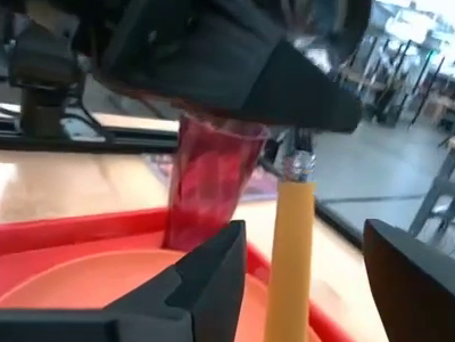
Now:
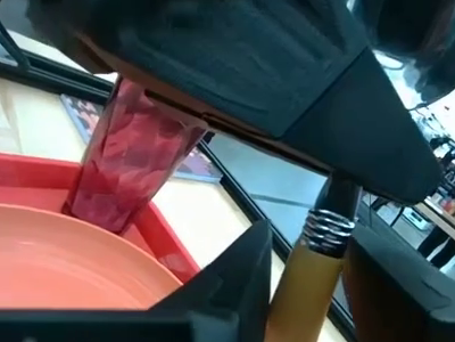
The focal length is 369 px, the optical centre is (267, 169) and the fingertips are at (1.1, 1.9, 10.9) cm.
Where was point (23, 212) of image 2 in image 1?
[132, 253]
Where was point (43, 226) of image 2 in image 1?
[146, 262]
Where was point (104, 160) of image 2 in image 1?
[183, 197]
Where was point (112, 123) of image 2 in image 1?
[183, 163]
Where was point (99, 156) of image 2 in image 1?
[179, 195]
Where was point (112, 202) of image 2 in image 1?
[198, 231]
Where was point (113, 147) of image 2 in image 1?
[188, 186]
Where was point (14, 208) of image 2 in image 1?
[122, 253]
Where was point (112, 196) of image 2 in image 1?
[197, 226]
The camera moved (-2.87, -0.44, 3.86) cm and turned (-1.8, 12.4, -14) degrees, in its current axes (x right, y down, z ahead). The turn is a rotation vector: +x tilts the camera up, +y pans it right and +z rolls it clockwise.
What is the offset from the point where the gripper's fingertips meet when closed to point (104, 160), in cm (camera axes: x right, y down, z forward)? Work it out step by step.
In image 1: (183, 197)
Lens distortion: small, but there's too little parallax to triangulate reliably
Estimated depth ≈ 29.4 cm
Right of the camera = (x - centre x) × depth / focal length = (104 - 267) × 29.4 / 369 = -13.0 cm
Down from the camera = (y - centre y) × depth / focal length = (160 - 169) × 29.4 / 369 = -0.7 cm
From the fingertips = (right, down, depth) - fingertips = (-13.0, -0.7, 29.4) - (1.1, 1.9, 10.9) = (-14.1, -2.6, 18.5) cm
If I closed now, would that point be between the fingertips? no
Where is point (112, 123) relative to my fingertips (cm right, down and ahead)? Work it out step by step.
In image 1: (183, 163)
Lens distortion: small, but there's too little parallax to triangulate reliably
Estimated depth ≈ 28.4 cm
Right of the camera ≈ -12.1 cm
Down from the camera ≈ -3.6 cm
From the fingertips = (right, down, depth) - fingertips = (-12.1, -3.6, 28.4) - (1.1, 1.9, 10.9) = (-13.2, -5.5, 17.5) cm
If I closed now, would that point be between the fingertips? no
